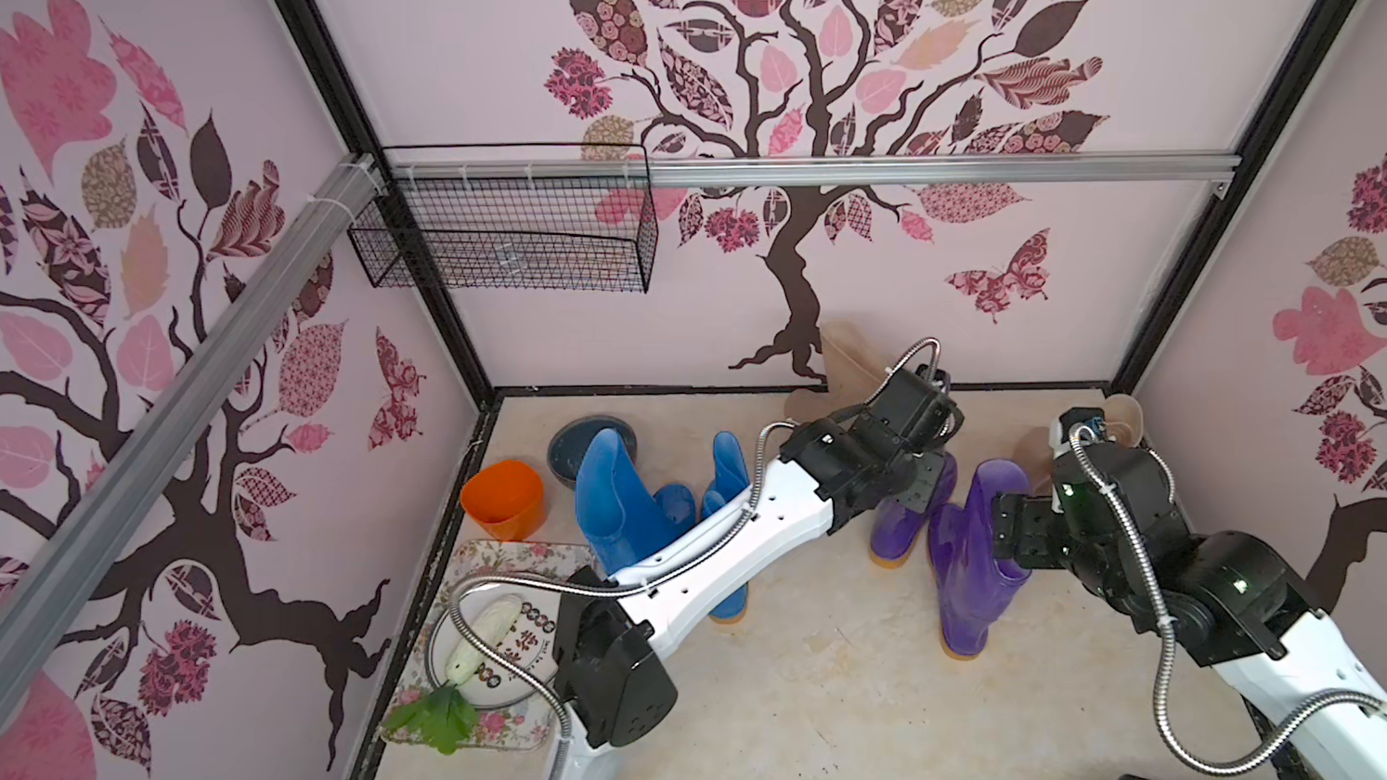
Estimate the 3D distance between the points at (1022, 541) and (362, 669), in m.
0.863
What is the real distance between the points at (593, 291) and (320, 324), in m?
0.331
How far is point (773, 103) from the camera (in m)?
0.889
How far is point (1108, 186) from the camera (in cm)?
102.8
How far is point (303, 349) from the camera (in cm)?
80.4
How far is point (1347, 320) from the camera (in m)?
0.793
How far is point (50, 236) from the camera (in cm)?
52.4
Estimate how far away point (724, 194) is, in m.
1.001
